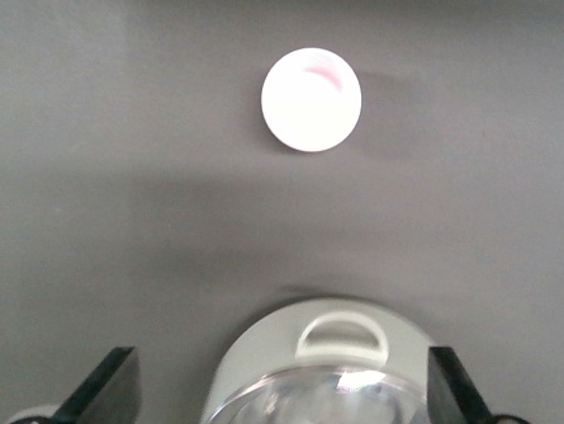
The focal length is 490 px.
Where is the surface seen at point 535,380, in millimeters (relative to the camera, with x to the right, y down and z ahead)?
(266, 176, 505)

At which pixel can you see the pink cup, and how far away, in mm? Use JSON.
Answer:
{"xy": [312, 98], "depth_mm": 438}

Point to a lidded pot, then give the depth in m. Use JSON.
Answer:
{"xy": [317, 418], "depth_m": 0.518}

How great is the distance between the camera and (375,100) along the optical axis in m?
0.450

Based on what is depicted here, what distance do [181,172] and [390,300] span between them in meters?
0.245

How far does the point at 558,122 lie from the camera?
43.9 centimetres

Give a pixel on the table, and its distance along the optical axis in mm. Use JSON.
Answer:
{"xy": [48, 139], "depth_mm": 486}

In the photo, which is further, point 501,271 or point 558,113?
point 501,271

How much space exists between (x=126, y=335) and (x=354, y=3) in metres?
0.406

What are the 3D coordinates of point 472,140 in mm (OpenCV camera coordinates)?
(179, -67, 451)

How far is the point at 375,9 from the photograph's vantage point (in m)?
0.430

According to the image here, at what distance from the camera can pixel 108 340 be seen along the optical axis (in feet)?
1.762

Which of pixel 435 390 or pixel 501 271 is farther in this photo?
pixel 501 271

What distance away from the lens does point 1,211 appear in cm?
51.0

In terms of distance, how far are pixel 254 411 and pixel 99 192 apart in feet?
0.867

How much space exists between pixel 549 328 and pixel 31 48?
0.578 m

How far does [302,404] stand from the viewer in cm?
51.4

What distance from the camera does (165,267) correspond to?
1.672 ft

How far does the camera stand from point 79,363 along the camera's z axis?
54.7 cm

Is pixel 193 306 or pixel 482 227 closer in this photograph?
pixel 482 227
